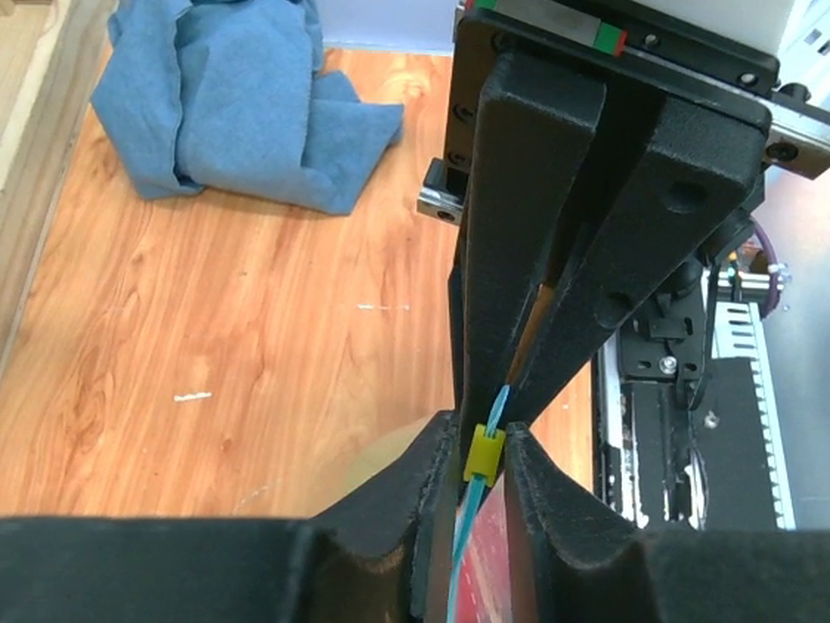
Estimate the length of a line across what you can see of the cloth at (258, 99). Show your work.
Real size ≈ 24.3 cm
Endpoints: (96, 87), (402, 111)
Size in the image = √((402 − 96)² + (111 − 87)²) = 307 px
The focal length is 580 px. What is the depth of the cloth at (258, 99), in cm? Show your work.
Depth = focal length × real size ÷ size in the image = 580 × 24.3 ÷ 307 = 45.9 cm
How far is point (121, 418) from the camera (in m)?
0.411
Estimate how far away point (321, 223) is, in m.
0.486
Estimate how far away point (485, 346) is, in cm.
14.2
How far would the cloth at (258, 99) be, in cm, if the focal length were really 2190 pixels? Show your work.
Depth = focal length × real size ÷ size in the image = 2190 × 24.3 ÷ 307 = 173.3 cm
